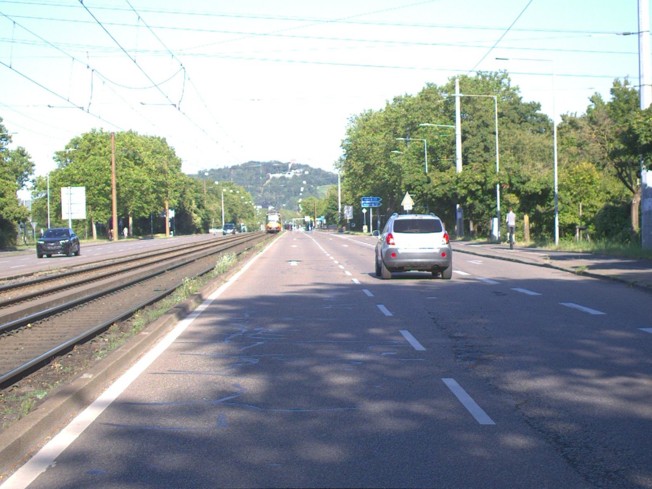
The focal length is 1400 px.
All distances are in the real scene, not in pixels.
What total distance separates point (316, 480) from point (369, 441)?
1639 millimetres

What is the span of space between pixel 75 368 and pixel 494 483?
8.11 m

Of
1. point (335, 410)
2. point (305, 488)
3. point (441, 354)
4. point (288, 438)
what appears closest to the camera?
point (305, 488)

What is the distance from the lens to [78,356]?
17.2 metres

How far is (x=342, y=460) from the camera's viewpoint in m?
9.22

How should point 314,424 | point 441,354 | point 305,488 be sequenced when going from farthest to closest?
point 441,354 > point 314,424 > point 305,488

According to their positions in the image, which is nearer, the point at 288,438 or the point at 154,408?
the point at 288,438

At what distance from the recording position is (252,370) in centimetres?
1461

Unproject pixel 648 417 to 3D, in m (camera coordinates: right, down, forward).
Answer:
(2.56, 1.36, 11.08)

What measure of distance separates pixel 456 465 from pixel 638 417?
8.34ft

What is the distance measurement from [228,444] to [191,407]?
2.06 meters

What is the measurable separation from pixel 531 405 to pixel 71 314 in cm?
1516

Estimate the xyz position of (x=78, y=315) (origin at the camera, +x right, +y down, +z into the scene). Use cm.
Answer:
(-457, 129, 2569)

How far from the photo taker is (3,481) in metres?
8.09

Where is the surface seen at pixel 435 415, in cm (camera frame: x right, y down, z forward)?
(89, 137, 1129)

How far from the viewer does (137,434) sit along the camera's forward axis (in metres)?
10.3

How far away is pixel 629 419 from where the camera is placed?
1101cm

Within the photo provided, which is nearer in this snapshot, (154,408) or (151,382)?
(154,408)

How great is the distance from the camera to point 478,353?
16522 millimetres

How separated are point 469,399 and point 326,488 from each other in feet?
13.9

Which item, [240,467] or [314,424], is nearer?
[240,467]

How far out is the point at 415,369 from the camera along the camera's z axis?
14760 mm

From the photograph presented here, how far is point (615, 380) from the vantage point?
532 inches
